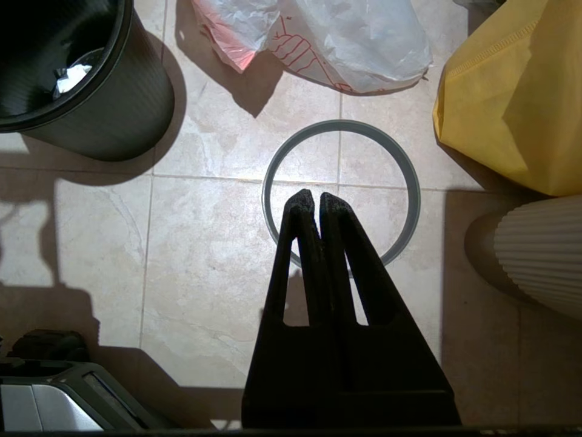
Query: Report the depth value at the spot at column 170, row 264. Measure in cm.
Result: 62.0 cm
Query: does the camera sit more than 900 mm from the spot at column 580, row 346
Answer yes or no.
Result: no
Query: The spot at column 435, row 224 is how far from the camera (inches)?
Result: 25.0 in
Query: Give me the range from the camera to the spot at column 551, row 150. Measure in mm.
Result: 475 mm
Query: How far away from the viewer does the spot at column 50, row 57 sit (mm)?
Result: 580 mm
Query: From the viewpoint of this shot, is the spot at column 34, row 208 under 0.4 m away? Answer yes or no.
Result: no
